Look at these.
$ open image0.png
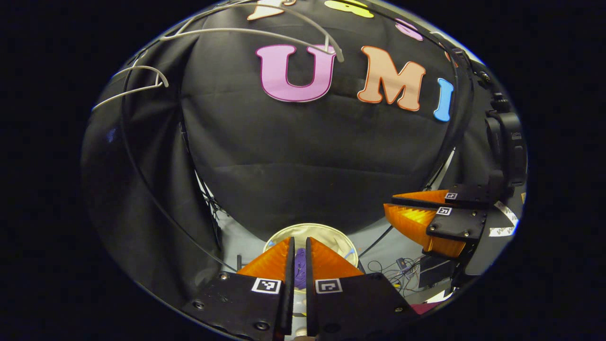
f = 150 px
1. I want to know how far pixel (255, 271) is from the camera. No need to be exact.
9 cm
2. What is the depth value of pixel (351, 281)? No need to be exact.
7 cm
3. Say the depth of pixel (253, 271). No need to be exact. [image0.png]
9 cm
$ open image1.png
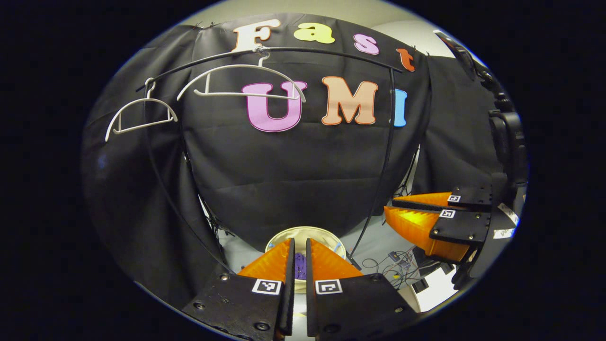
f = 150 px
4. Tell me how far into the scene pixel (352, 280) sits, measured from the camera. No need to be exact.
6 cm
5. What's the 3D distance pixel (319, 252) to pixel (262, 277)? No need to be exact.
6 cm
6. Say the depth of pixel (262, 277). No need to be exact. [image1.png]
7 cm
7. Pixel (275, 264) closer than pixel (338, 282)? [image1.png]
No
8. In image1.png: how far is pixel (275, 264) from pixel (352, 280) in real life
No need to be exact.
6 cm
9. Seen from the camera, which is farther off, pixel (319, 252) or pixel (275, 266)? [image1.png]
Pixel (319, 252)
